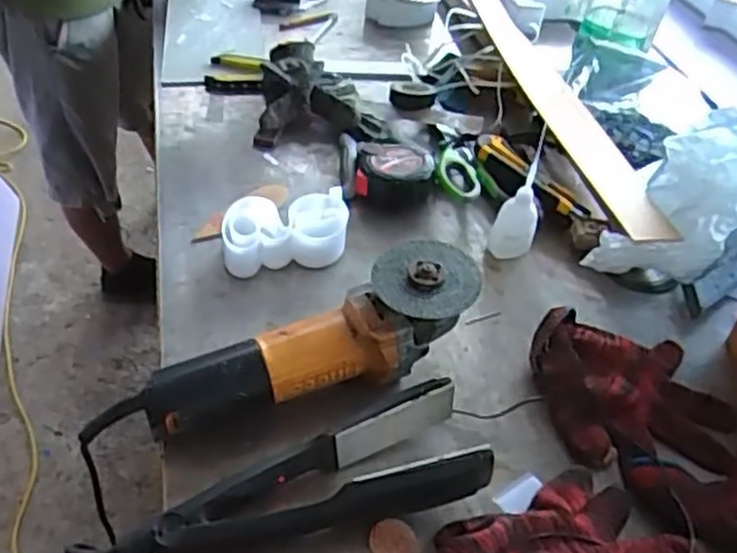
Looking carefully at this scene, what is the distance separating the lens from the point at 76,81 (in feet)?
3.44

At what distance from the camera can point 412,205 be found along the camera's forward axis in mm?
791

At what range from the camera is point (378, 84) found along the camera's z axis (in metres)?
0.95

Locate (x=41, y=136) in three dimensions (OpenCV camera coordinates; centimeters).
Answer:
(-53.4, -22.8, 111.3)

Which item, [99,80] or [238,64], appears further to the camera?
[99,80]

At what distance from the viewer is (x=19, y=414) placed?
1374 millimetres

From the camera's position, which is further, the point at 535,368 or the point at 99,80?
the point at 99,80

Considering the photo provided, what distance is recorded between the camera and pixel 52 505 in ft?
4.13

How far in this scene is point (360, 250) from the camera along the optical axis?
74.6 centimetres

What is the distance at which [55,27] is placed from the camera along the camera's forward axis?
0.96 metres

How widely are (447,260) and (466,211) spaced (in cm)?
20.0

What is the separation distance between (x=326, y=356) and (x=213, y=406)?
97 millimetres

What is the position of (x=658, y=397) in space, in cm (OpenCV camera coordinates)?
(23.8, 9.9, 64.9)

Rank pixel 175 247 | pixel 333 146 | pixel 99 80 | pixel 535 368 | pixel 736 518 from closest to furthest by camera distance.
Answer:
1. pixel 736 518
2. pixel 535 368
3. pixel 175 247
4. pixel 333 146
5. pixel 99 80

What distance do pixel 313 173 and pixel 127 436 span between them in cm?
77.7

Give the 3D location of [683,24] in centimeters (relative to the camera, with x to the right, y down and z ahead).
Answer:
(47.0, -38.4, 113.7)

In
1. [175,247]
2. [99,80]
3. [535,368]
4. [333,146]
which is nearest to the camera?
[535,368]

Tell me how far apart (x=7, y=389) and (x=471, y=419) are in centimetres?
113.1

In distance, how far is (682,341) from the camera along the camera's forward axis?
71.1 centimetres

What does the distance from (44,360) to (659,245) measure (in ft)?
4.16

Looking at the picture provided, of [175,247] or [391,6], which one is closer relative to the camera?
[175,247]

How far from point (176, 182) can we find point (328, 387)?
33.1cm

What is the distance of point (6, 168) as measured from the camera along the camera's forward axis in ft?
5.85
